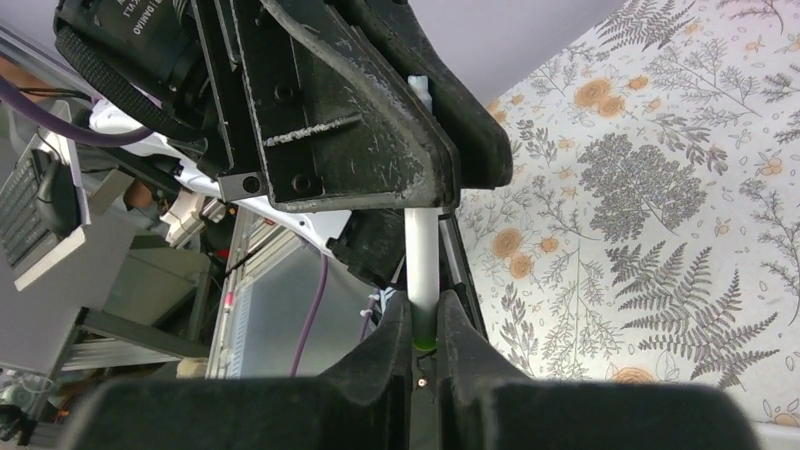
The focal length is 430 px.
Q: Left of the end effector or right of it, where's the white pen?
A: Right.
